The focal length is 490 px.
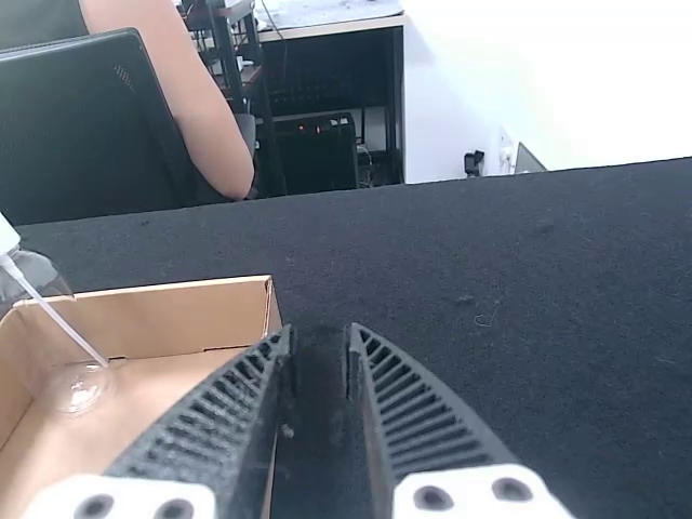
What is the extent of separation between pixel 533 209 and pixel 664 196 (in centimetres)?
8.5

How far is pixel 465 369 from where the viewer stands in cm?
25.4

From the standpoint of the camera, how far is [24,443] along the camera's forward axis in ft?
0.85

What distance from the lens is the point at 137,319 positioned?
0.896 feet

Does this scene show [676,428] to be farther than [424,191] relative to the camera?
No

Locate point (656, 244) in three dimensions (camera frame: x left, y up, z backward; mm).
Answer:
(-195, 6, -300)

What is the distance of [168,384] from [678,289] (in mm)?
288

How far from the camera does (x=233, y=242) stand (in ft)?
1.24

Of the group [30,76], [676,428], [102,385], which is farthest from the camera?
[30,76]

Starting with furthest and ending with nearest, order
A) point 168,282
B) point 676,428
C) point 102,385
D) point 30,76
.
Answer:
1. point 30,76
2. point 168,282
3. point 102,385
4. point 676,428

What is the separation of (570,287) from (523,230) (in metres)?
0.06

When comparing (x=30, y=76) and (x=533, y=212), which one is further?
(x=30, y=76)

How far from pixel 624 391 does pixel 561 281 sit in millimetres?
77

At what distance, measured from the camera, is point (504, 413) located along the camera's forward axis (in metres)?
0.23

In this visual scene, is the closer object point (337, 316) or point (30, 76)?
point (337, 316)

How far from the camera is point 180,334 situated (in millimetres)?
280

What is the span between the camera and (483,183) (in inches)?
15.12

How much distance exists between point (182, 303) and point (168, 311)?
0.46 inches

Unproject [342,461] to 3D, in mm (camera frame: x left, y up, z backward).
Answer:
(-2, -94, -226)

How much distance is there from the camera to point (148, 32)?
0.48 metres

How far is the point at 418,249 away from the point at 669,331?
14.8cm

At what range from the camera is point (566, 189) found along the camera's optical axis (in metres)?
0.36

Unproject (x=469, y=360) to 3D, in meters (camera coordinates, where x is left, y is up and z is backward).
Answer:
(-0.069, -0.055, -0.257)
